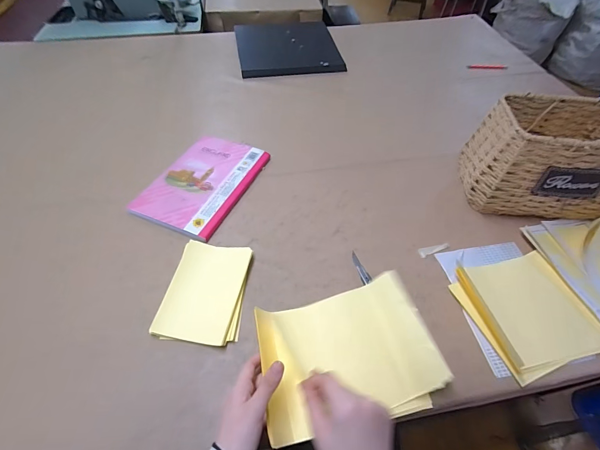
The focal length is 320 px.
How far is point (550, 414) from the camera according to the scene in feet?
3.338

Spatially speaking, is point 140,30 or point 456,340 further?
point 140,30

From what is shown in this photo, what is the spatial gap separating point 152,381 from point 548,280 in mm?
616

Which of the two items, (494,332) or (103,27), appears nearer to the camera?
(494,332)

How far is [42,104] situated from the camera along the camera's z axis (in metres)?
0.703

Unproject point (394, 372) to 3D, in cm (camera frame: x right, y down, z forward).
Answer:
(12.4, 19.3, 41.6)

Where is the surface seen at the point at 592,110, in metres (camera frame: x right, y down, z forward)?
(0.513, -0.201, 0.558)

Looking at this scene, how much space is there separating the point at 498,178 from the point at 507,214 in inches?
4.19

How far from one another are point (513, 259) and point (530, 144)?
0.190 meters

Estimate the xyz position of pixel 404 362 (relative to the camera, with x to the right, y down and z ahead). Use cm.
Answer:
(13.8, 18.0, 41.7)

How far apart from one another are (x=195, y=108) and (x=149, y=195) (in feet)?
1.064

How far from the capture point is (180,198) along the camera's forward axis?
0.603 metres

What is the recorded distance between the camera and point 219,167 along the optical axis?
660 millimetres

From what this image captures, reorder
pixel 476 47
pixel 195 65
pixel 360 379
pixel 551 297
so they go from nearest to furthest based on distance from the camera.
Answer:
1. pixel 360 379
2. pixel 551 297
3. pixel 195 65
4. pixel 476 47

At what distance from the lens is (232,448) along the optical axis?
32.1cm

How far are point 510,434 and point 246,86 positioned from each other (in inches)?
51.63

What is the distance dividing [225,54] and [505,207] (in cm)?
86.0

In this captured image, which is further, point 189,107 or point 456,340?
point 189,107

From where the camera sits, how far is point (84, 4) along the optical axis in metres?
1.020

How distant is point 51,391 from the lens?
0.421 meters

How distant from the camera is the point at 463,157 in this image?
2.071ft

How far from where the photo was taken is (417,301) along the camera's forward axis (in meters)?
0.495

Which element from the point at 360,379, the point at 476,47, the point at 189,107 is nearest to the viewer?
the point at 360,379
